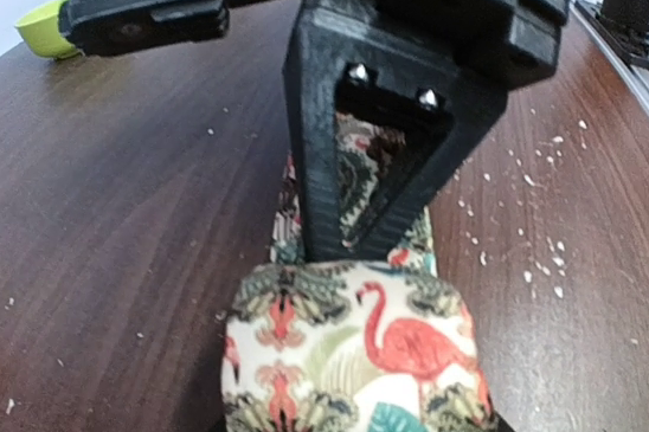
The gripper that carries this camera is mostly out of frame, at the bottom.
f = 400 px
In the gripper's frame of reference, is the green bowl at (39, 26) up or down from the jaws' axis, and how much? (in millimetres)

Up: 138 mm

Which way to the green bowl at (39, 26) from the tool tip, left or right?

Left

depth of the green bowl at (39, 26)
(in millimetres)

251 mm

